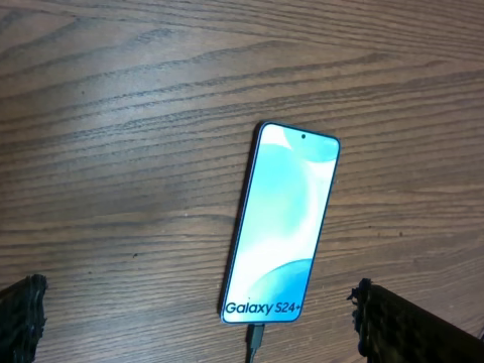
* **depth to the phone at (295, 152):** 246 mm
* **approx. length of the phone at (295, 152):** 156 mm
